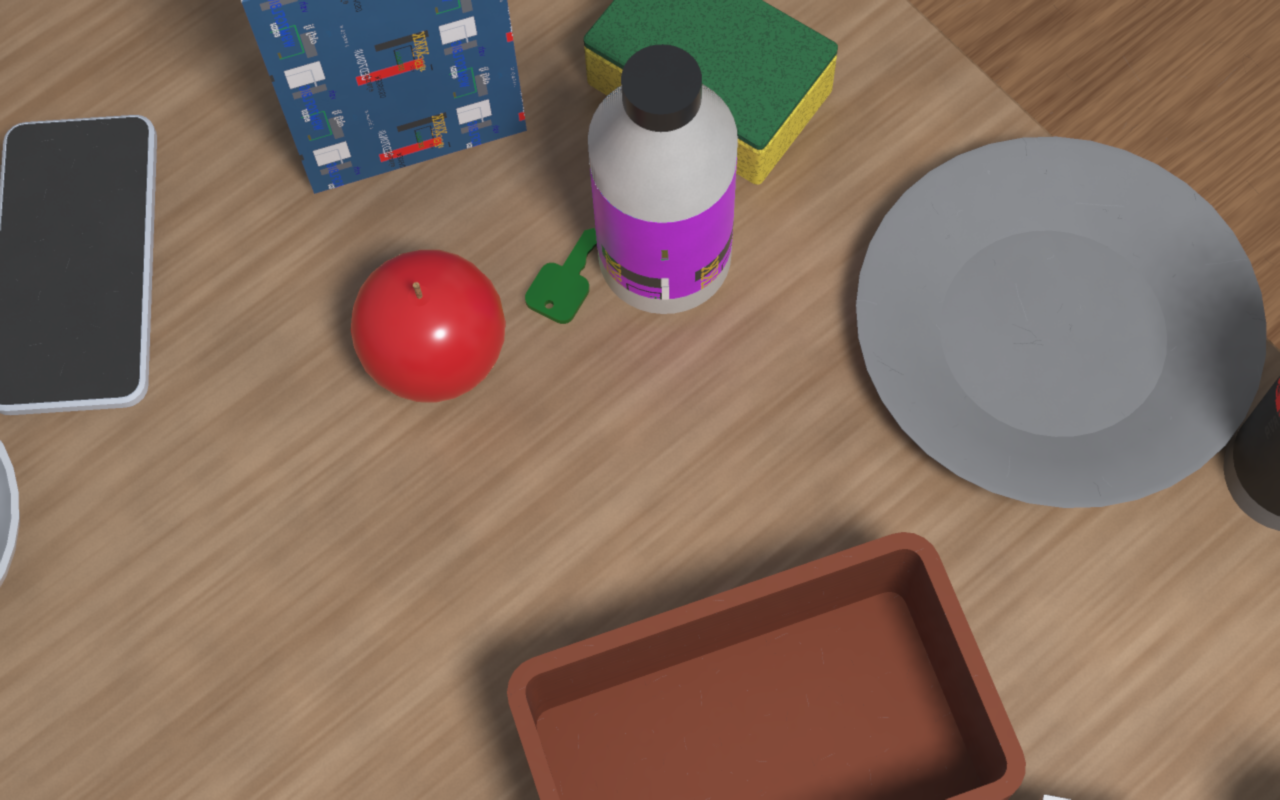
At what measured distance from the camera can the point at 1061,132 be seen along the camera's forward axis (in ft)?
5.357

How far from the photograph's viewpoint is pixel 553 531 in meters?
0.791

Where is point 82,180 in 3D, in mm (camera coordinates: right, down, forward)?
(-248, -98, 848)

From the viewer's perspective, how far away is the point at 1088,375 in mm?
808

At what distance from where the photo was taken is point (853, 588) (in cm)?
75.2

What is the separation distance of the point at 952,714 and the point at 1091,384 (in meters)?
0.156

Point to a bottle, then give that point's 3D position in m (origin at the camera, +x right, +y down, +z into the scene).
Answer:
(663, 183), at (0.009, -0.083, 0.727)

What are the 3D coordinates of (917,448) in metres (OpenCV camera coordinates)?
(0.117, 0.020, 0.801)

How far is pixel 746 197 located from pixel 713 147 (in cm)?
12.0

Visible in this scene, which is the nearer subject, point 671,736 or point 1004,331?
point 671,736

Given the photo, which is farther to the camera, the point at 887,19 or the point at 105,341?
the point at 887,19

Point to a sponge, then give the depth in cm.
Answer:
[733, 60], 83.0 cm

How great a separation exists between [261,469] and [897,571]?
0.884 ft

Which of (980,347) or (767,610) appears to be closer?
(767,610)

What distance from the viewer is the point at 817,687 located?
761 millimetres

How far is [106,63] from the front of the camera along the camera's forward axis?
2.888 ft

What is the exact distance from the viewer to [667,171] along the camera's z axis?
0.724m

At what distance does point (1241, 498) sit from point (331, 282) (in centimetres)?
39.7

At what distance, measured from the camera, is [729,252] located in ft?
2.679
